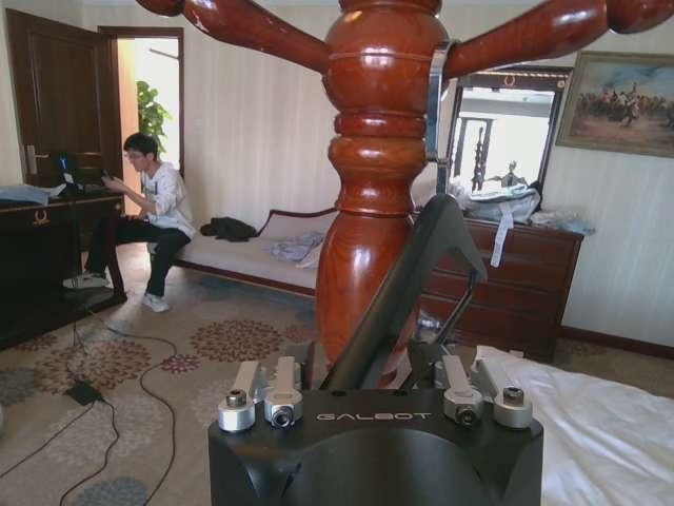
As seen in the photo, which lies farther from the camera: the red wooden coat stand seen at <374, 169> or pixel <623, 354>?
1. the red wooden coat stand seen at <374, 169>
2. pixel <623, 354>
2. pixel <623, 354>
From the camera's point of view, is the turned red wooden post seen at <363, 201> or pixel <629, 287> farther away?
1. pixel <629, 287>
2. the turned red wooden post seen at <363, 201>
1. pixel <629, 287>
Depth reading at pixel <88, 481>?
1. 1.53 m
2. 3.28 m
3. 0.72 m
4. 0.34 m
1. 1.53 m
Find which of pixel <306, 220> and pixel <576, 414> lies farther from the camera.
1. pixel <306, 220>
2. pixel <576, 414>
1. pixel <306, 220>
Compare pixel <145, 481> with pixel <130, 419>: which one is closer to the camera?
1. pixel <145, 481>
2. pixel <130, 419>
1. pixel <145, 481>
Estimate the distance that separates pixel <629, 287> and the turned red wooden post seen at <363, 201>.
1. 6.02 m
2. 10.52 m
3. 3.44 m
3. 3.44 m
